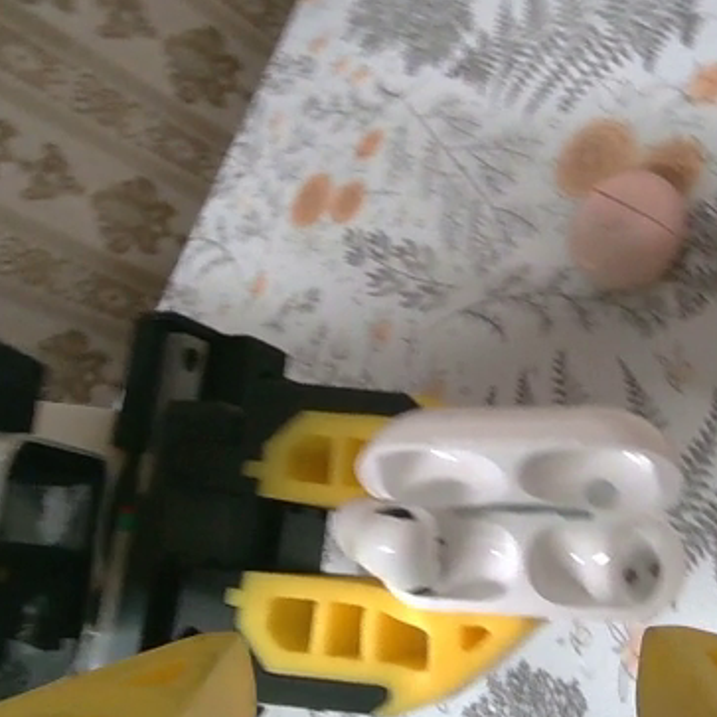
Q1. Should the operator aim the camera further left or right to push the round pinkish-orange disc at pixel column 629, row 226 out of the frame sooner?
A1. left

Q2. With the camera turning rightward, would whatever is at the centre of the current view leave the shot earlier or later than the case at pixel column 520, row 512?
A2. earlier

Q3. To slide the case at pixel column 520, row 512 away from the centre of the photo, which side of it should I push, right or left?
A3. left

